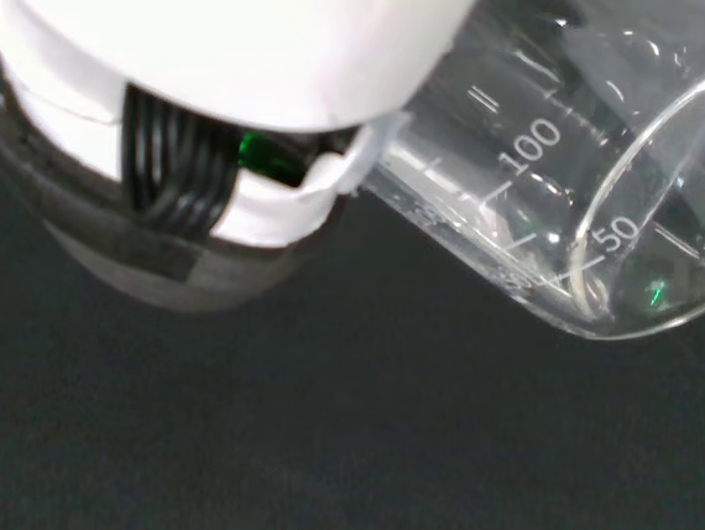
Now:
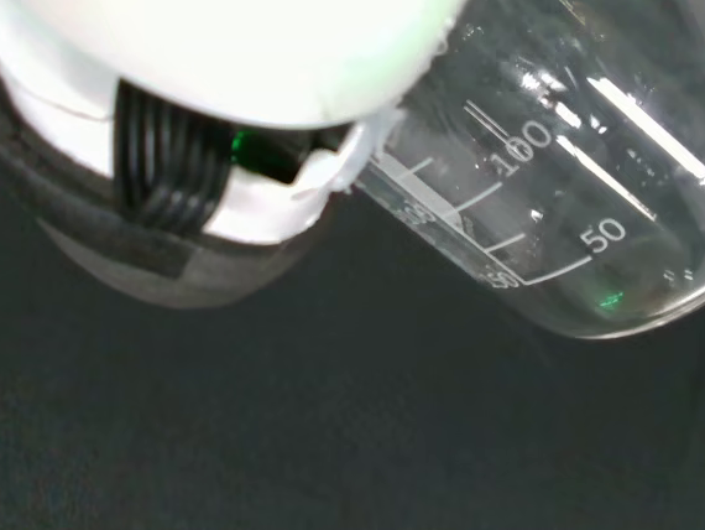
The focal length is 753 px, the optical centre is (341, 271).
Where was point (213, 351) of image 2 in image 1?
[269, 377]
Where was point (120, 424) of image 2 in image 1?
[177, 464]
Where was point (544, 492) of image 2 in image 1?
out of view
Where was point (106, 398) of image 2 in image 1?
[161, 436]
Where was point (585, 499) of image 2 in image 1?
out of view
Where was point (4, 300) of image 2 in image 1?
[54, 345]
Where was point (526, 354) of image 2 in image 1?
[657, 350]
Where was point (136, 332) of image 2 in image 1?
[186, 365]
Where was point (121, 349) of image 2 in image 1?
[172, 384]
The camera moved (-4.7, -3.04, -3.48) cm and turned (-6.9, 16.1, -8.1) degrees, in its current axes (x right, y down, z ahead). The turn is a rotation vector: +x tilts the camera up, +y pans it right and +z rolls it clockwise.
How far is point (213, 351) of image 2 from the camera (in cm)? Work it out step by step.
In image 1: (269, 377)
Lens distortion: small
Without the rotation = (269, 377) rotated by (6.9, -16.1, 8.1) degrees = (37, 262)
Parallax in x = 37 - 213 = -176 px
Pixels from centre = 37 - 341 = -304 px
Depth = (focal length × move right - pixels from centre × move ahead) / parallax = (753 × (-4.7) - (-304) × (-3.48)) / (-176) = (-3539.1 - 1057.92) / (-176) = -4597.02 / (-176) = 26.1 cm
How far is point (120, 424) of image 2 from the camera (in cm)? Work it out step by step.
In image 1: (177, 464)
Lens distortion: small
Without the rotation = (177, 464) rotated by (6.9, -16.1, 8.1) degrees = (-81, 343)
Parallax in x = -81 - 120 = -201 px
Pixels from centre = -81 - 341 = -422 px
Depth = (focal length × move right - pixels from centre × move ahead) / parallax = (753 × (-4.7) - (-422) × (-3.48)) / (-201) = (-3539.1 - 1468.56) / (-201) = -5007.66 / (-201) = 24.9 cm
